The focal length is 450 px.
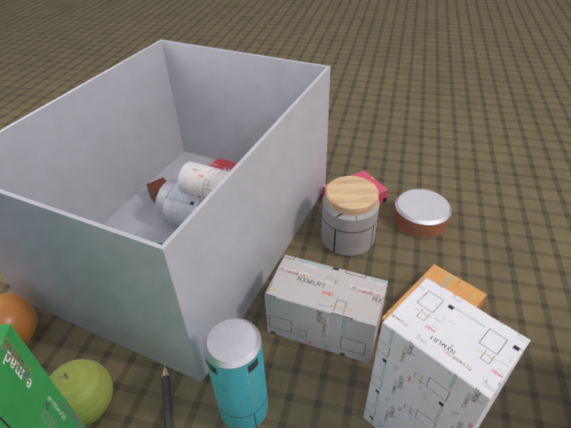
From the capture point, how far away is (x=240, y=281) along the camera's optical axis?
545mm

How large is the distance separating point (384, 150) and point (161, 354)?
566 mm

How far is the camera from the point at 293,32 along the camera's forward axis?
1370 millimetres

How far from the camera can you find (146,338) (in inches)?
19.94

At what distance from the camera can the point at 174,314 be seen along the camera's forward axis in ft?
1.436

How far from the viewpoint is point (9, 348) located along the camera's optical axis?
0.250 meters

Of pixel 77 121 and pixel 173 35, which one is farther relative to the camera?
pixel 173 35

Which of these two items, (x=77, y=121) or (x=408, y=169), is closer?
(x=77, y=121)

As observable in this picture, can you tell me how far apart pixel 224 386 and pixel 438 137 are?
685 millimetres

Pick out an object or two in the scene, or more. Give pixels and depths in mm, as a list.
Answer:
- jar [350, 215]: 609 mm
- can [237, 372]: 393 mm
- box [325, 307]: 498 mm

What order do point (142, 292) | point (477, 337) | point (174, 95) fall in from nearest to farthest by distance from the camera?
point (477, 337), point (142, 292), point (174, 95)

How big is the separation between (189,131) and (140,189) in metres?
0.144

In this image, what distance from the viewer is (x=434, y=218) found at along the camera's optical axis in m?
0.667

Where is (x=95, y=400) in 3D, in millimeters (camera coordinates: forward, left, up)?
(456, 194, -191)

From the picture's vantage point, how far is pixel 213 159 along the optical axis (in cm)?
85.6

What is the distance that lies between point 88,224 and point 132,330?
16.5 cm

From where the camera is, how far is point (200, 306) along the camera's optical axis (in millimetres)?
463

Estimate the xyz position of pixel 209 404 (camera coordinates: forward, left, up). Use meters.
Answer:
(0.497, 0.085, -0.212)
